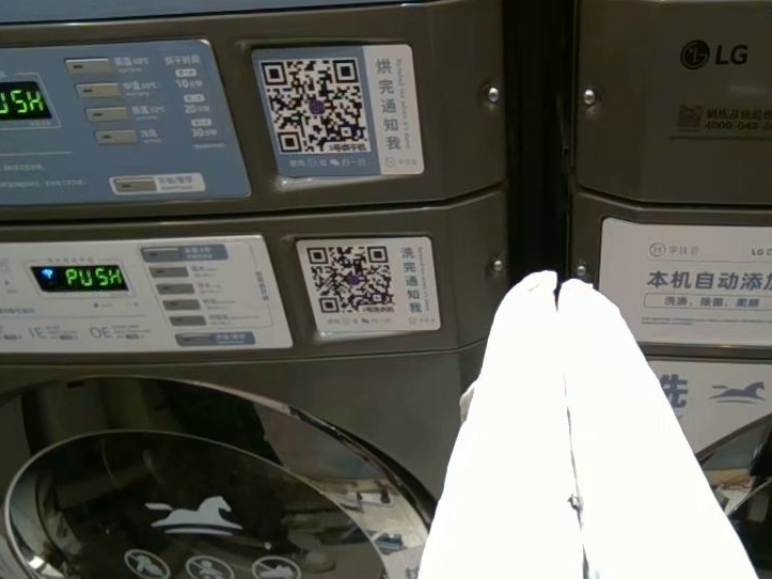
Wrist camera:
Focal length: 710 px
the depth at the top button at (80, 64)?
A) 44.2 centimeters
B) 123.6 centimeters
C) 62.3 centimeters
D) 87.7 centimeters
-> A)
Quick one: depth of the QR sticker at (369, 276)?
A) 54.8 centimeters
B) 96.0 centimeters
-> A)
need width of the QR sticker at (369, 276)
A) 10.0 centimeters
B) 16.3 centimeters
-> A)
